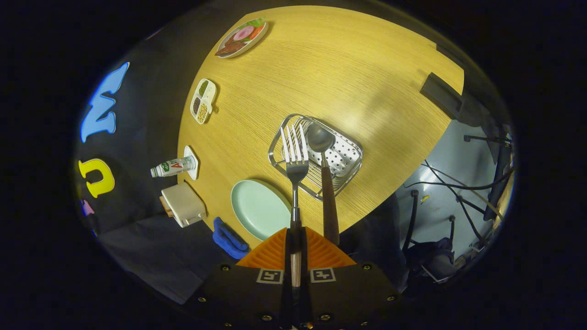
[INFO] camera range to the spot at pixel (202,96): 387 millimeters
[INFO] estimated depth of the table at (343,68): 191 millimeters
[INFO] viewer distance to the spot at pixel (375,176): 220 millimeters
